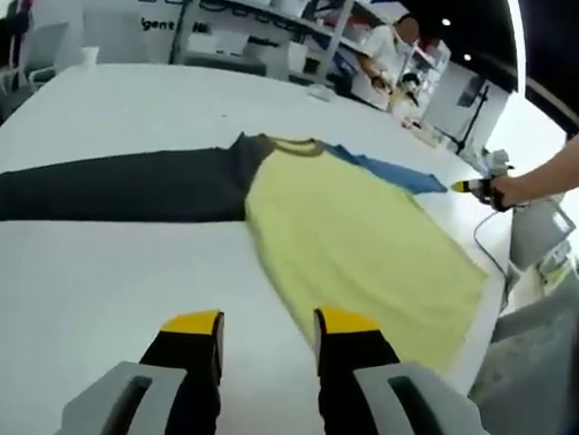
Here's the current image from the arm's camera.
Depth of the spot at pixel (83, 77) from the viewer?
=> about 16.4 in
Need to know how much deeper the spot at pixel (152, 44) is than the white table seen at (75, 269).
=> about 59.9 in
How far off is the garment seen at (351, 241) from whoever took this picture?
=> about 11.0 in
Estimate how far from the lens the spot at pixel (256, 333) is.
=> about 6.4 in
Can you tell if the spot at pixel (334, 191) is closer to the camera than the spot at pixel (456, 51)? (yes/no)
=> yes
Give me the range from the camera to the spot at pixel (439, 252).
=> about 13.1 in
